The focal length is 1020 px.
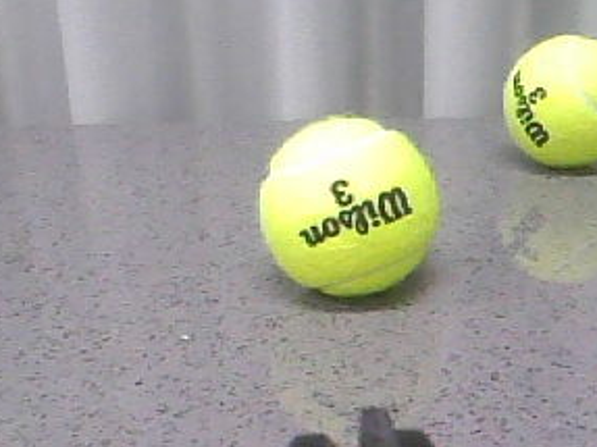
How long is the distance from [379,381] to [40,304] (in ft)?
0.49

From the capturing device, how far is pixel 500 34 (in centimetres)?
64.9

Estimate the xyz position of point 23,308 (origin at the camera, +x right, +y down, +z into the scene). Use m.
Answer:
(-0.106, 0.033, 0.402)

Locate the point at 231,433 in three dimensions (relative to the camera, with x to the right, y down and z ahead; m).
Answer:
(-0.020, 0.063, 0.304)

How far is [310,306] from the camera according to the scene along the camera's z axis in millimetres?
388

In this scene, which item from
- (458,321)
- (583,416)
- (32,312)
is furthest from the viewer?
(32,312)

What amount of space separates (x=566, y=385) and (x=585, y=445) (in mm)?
36

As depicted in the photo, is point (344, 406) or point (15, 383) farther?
point (15, 383)

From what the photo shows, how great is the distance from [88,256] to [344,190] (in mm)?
143

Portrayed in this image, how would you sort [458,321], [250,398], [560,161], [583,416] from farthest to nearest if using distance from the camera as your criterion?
[560,161]
[458,321]
[250,398]
[583,416]

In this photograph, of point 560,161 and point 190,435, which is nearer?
point 190,435

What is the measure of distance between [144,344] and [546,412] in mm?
144

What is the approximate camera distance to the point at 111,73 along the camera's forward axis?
66.5cm

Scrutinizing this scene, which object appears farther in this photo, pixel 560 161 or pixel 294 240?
pixel 560 161

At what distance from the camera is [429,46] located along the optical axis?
2.158 feet

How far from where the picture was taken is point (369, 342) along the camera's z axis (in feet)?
1.17

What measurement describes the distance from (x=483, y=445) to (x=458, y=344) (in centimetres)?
6.6

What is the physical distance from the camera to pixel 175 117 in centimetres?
68.7

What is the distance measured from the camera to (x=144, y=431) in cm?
30.8

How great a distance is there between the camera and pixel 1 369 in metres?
0.35

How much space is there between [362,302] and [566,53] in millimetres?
203

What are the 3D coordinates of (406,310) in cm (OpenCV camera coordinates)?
(4.1, 3.3, 37.9)

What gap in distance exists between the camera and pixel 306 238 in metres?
0.37
